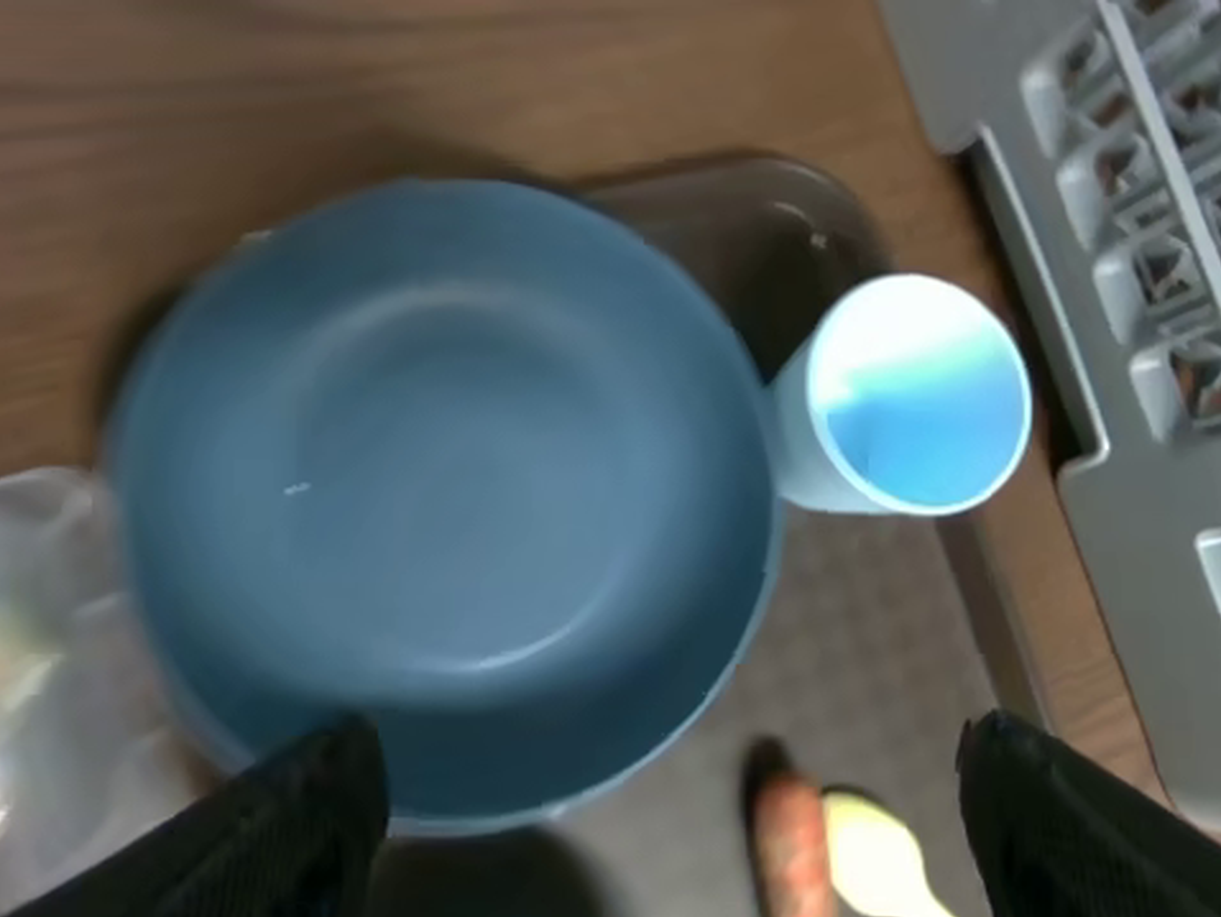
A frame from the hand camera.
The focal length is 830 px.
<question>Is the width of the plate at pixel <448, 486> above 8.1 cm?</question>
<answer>yes</answer>
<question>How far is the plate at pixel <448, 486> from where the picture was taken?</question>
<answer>approximately 0.300 m</answer>
